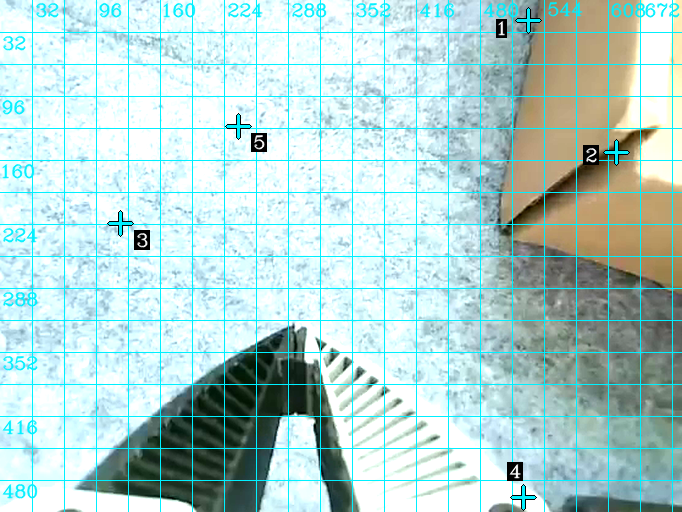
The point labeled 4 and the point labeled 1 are 6 inches apart.
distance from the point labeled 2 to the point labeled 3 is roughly 5 inches
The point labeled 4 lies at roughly 3 inches from the camera.
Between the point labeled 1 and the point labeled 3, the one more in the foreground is the point labeled 3.
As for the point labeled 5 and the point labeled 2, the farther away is the point labeled 5.
